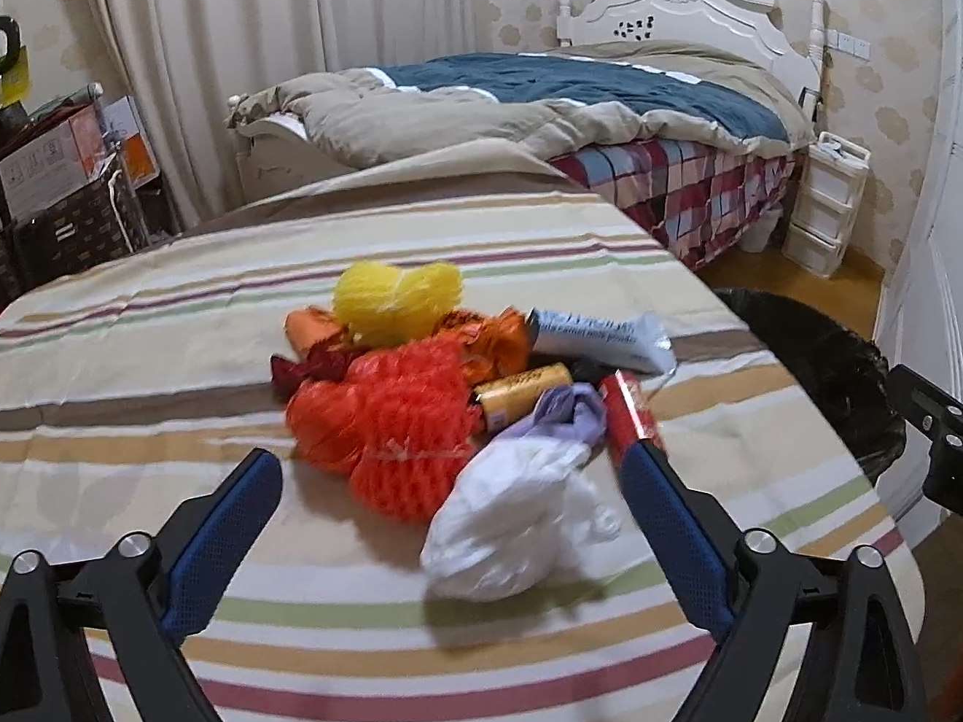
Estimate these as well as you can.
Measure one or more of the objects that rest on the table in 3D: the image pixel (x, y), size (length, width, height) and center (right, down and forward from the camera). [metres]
- white plastic bag: [521, 511], [0.070, 0.045, 0.054], [0.011, 0.063, 0.159] m

